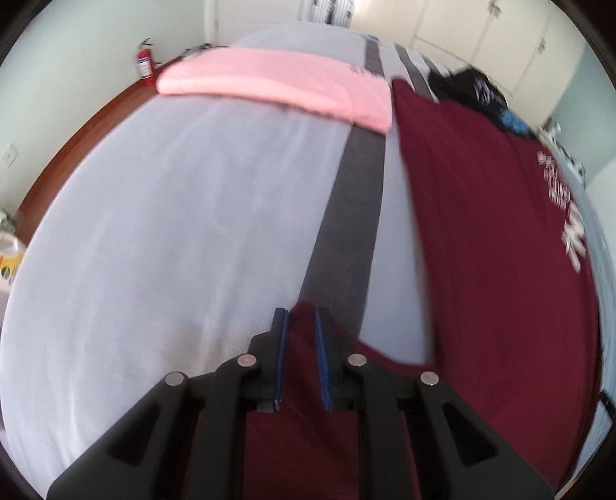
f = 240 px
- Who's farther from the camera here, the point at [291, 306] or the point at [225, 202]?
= point at [225, 202]
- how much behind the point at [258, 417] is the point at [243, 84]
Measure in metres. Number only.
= 0.118
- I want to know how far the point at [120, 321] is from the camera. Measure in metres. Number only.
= 0.119
